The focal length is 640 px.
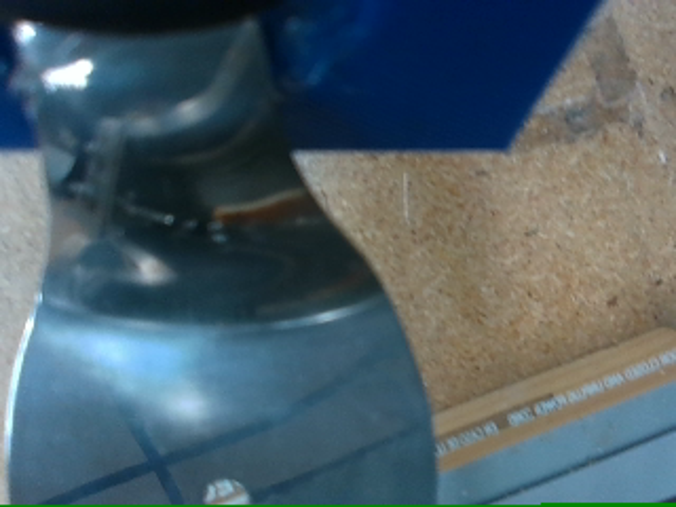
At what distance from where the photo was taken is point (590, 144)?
19.7cm

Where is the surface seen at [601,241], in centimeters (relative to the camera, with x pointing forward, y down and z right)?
(20.3, -0.3, 7.9)

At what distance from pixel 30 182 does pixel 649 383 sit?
0.18 meters

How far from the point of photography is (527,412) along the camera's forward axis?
0.477 feet

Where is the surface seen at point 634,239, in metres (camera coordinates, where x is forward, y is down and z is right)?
(0.203, -0.003, 0.089)

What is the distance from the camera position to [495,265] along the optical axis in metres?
0.20

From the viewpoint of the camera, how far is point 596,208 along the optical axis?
0.20 m

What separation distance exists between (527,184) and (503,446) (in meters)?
0.09

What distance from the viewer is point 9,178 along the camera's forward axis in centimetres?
20.0

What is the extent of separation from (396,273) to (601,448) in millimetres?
82

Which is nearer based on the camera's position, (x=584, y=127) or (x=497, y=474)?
(x=497, y=474)

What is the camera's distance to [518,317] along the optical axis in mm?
208

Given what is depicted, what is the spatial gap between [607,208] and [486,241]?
0.125 feet

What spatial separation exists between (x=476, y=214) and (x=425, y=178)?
0.02m

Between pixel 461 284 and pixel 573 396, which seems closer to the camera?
pixel 573 396

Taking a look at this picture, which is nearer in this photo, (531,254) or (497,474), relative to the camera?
(497,474)

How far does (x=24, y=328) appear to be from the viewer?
209 millimetres

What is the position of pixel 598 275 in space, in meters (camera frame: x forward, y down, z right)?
(0.205, 0.008, 0.079)

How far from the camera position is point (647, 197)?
200mm

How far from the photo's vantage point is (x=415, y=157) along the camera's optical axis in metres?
0.20

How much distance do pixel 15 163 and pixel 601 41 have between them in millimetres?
179
